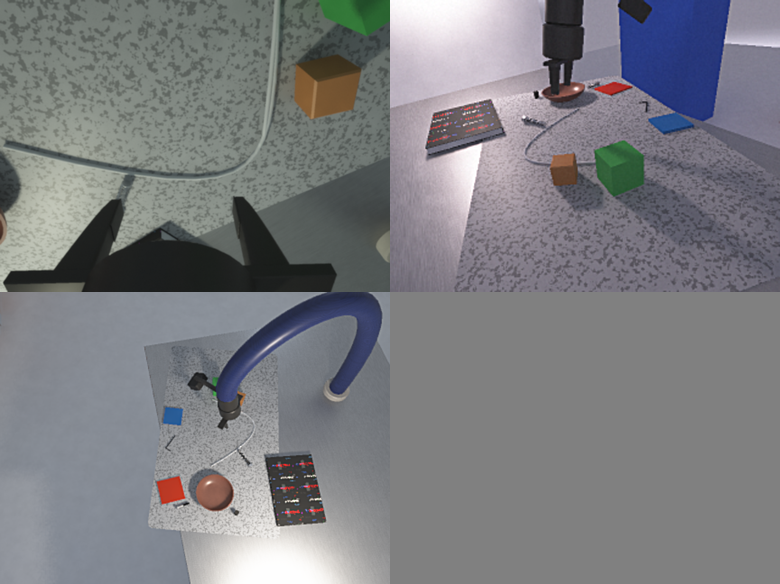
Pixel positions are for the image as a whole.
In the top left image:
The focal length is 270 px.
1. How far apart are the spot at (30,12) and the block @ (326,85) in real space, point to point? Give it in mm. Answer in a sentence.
The straight-line distance between the spot at (30,12) and the block @ (326,85) is 204 mm.
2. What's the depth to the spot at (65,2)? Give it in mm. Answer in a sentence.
The photo places the spot at (65,2) at a depth of 168 mm.
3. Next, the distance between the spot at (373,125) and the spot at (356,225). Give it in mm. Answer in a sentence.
Going straight from the spot at (373,125) to the spot at (356,225) covers 179 mm.
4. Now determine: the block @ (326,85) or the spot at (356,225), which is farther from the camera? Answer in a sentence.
Between the spot at (356,225) and the block @ (326,85), the one that lies farther from the camera is the spot at (356,225).
